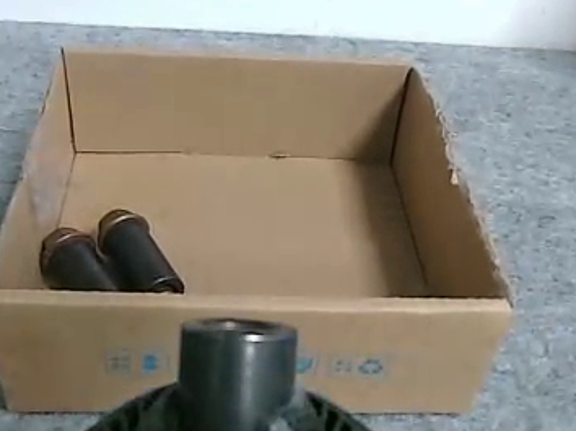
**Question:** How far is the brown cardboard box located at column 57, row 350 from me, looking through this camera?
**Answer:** I'd say 0.206 metres.

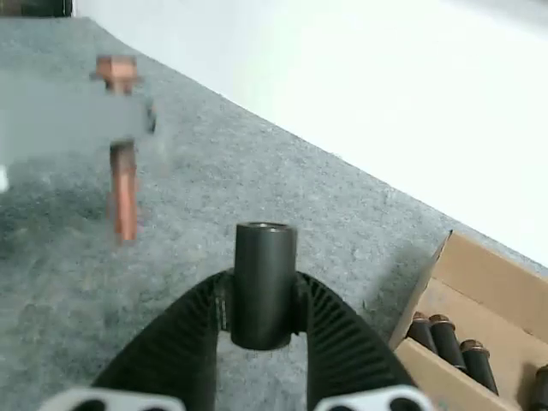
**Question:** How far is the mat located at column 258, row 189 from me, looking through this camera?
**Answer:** I'd say 0.384 metres.

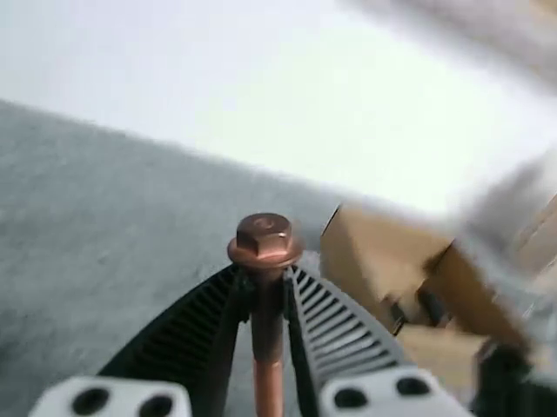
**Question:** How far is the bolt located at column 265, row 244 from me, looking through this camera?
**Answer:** I'd say 0.112 metres.

